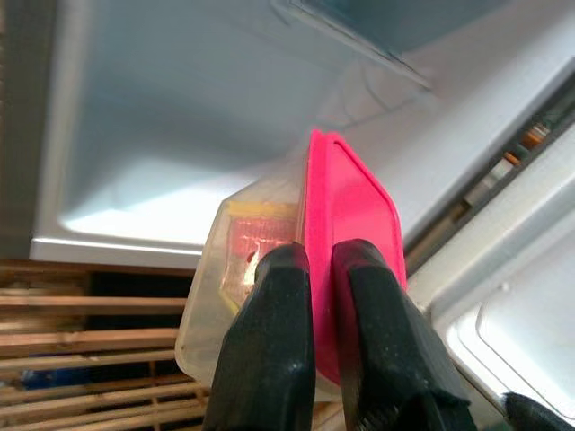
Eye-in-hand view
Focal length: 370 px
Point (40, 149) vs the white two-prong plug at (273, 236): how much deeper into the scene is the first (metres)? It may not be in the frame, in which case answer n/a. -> n/a
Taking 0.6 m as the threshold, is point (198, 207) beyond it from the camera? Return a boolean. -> False
